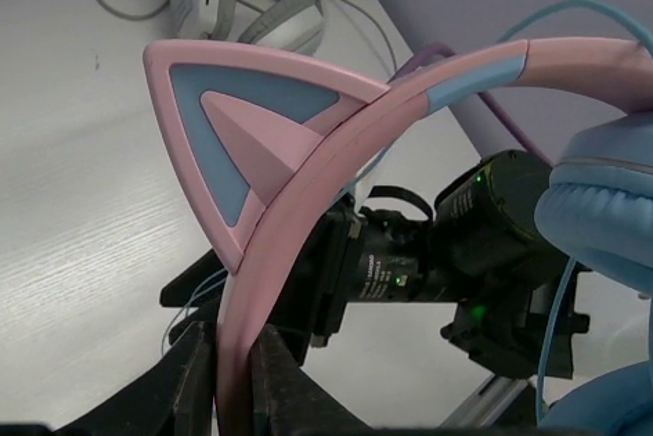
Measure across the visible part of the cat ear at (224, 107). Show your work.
Actual size ≈ 4.0 cm
Opposite edges: (150, 46), (296, 168)
Size in the image = √((296 - 150)² + (168 - 46)²) = 190 px
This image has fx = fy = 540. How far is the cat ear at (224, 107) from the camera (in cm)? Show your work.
Distance from the camera = focal length × actual size / size in the image = 540 × 4.0 / 190 = 11.4 cm
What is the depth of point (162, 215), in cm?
52.2
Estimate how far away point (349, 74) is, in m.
0.12
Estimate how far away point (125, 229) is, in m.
0.50
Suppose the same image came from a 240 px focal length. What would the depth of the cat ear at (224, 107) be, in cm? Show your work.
Distance from the camera = focal length × actual size / size in the image = 240 × 4.0 / 190 = 5.1 cm
